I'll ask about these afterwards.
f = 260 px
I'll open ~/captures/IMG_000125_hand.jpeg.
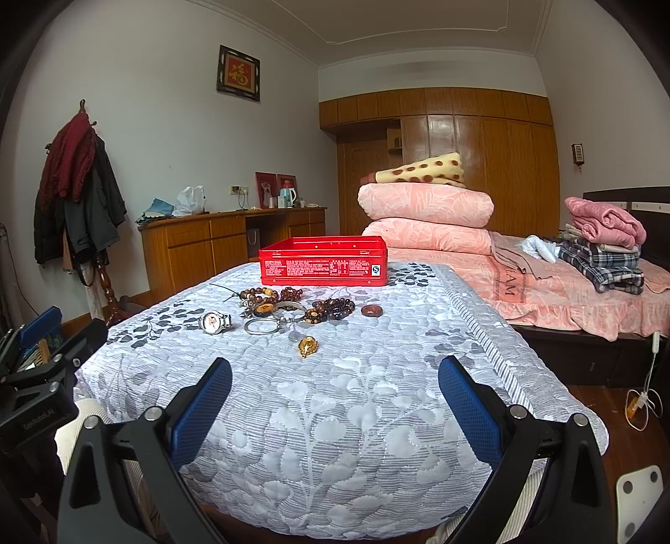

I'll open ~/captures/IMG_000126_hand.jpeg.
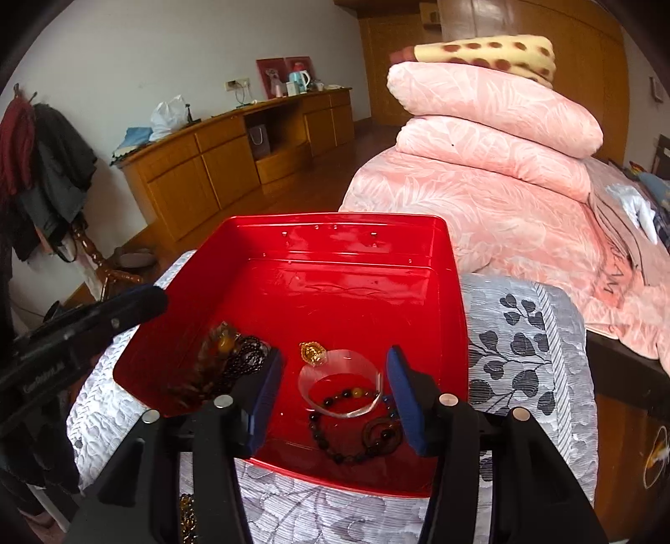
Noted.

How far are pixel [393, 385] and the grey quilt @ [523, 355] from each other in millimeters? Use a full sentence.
The 3D distance between pixel [393, 385] and the grey quilt @ [523, 355] comes to 168 millimeters.
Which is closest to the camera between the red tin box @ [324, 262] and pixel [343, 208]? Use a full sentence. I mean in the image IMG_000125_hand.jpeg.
Of the red tin box @ [324, 262] and pixel [343, 208], the shallower in depth is the red tin box @ [324, 262].
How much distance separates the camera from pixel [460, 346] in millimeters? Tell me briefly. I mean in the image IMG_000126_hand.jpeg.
The range from the camera to pixel [460, 346] is 135 millimeters.
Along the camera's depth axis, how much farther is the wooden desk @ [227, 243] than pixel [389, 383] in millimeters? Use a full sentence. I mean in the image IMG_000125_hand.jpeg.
The depth of the wooden desk @ [227, 243] minus the depth of pixel [389, 383] comes out to 1704 millimeters.
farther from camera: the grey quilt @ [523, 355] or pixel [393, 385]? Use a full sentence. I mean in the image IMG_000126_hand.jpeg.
Between pixel [393, 385] and the grey quilt @ [523, 355], the one that lies farther from the camera is the grey quilt @ [523, 355].
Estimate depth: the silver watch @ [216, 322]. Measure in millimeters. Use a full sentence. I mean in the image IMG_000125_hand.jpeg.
The distance from the camera to the silver watch @ [216, 322] is 294 millimeters.
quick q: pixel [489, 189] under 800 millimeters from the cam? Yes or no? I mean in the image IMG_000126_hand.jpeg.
Yes
